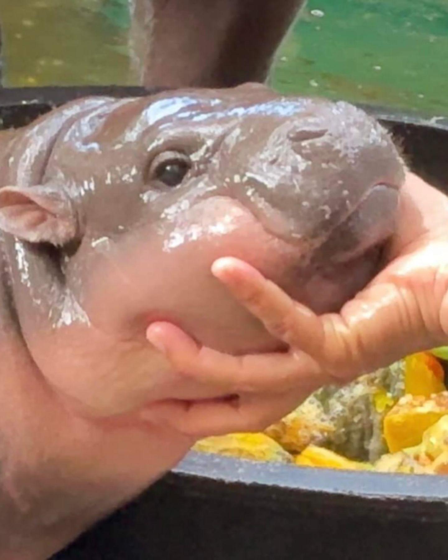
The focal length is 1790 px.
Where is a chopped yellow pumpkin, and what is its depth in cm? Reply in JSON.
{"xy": [245, 447], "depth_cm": 102.7}
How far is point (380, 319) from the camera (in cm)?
73.6
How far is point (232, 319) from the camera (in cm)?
74.4
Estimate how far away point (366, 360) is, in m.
0.746
